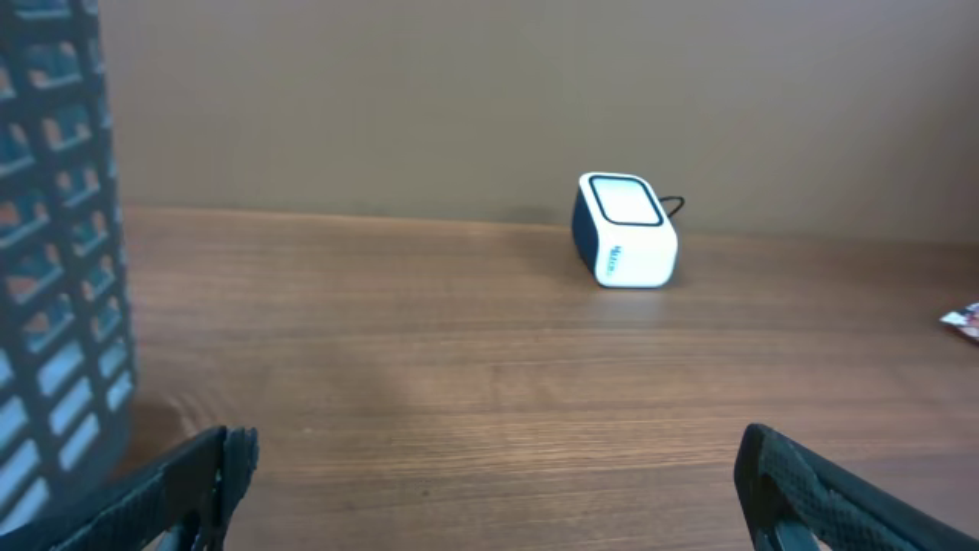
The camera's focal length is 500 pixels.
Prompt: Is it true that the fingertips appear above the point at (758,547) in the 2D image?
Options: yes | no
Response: yes

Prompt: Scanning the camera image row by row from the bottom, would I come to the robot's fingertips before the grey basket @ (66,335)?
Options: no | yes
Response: yes

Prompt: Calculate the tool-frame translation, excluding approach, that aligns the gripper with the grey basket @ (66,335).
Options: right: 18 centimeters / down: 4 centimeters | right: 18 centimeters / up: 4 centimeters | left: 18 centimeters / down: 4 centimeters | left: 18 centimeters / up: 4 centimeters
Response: left: 18 centimeters / down: 4 centimeters

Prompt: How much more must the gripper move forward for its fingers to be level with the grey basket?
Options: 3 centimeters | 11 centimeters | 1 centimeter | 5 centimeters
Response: 11 centimeters

